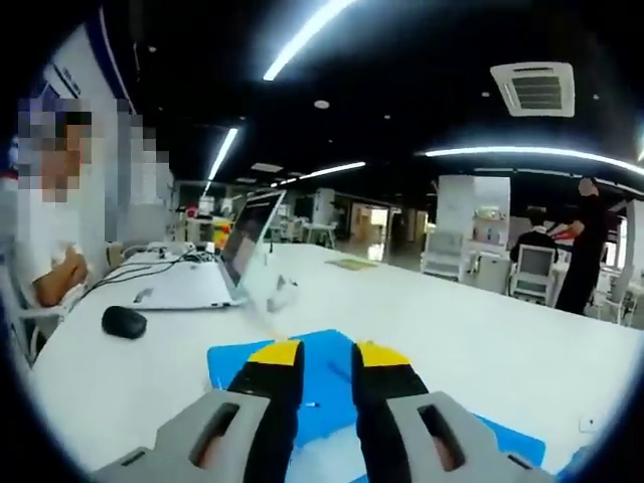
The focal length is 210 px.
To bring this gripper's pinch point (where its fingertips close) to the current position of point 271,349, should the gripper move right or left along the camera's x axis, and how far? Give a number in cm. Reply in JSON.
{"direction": "left", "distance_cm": 3.8}

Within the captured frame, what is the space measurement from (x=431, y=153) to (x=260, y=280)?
13.176ft

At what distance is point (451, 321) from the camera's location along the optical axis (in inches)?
15.99

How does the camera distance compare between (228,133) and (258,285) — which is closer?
(258,285)

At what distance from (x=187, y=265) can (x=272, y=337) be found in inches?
18.95

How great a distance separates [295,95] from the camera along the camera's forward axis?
2.431 metres

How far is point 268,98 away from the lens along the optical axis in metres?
2.478

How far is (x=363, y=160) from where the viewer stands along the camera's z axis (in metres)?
4.435

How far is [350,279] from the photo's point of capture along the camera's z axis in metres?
0.738

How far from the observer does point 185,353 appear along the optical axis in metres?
0.220

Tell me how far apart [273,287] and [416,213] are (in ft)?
15.841

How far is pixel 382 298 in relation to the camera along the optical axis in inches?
21.92

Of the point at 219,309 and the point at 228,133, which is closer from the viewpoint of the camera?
the point at 219,309

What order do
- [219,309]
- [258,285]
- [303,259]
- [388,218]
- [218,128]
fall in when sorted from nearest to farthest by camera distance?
[219,309] < [258,285] < [303,259] < [218,128] < [388,218]

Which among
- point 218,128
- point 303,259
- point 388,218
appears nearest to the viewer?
point 303,259

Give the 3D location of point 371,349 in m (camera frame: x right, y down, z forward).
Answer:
(0.022, 0.053, 0.096)

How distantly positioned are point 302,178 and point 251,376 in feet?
17.434

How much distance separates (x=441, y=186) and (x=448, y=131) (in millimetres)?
2080

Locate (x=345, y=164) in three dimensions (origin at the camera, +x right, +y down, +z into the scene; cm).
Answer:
(42.6, -181.0, 463.1)

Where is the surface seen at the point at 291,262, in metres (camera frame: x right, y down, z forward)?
(-0.157, 0.082, 0.929)

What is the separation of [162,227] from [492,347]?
2.113 m

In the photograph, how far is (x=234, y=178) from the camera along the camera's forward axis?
4.902 metres

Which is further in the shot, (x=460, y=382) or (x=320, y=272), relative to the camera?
(x=320, y=272)

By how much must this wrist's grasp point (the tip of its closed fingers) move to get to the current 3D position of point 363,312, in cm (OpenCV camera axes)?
(7.1, 10.0, 33.0)

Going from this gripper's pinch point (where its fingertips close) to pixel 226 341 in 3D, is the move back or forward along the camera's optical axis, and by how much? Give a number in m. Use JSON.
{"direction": "forward", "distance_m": 0.151}

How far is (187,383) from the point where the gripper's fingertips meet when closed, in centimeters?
20.8

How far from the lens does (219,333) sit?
296 mm
